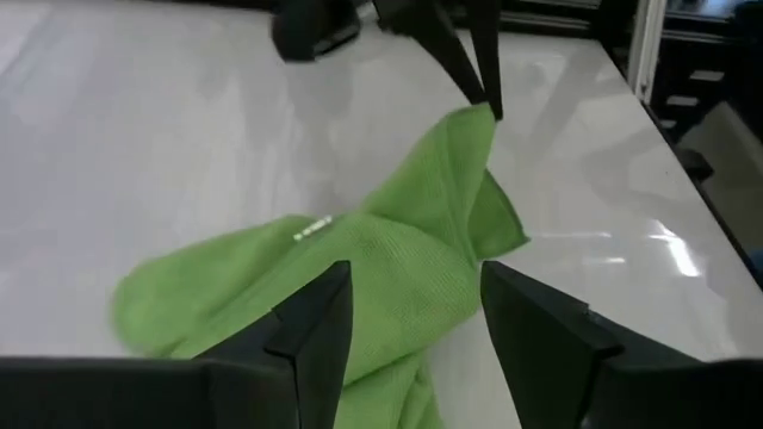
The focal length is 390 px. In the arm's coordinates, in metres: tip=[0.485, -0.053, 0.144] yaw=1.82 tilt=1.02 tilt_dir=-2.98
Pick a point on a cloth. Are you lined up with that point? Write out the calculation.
Cloth: pixel (435, 222)
Where the gripper would land if lowered vertically: (372, 394)
Gap right in the image ~ 0.027 m
Gap up in the image ~ 0.077 m
Image right, in the arm's axes = (cos(yaw), sin(yaw)) = (cos(1.82), sin(1.82)) = (-0.247, 0.969)
Image up, in the arm's axes = (-sin(yaw), cos(yaw)) = (-0.969, -0.247)
Move = gap right * image right + gap up * image up = 0.027 * (-0.247, 0.969) + 0.077 * (-0.969, -0.247) = (-0.081, 0.007) m
New position = tip + move = (0.485, -0.053) + (-0.081, 0.007) = (0.404, -0.046) m
Distance to move = sqrt((-0.081)**2 + 0.007**2) = 0.081 m
Lined up (within 0.02 m)? 0.081 >= 0.02, so no
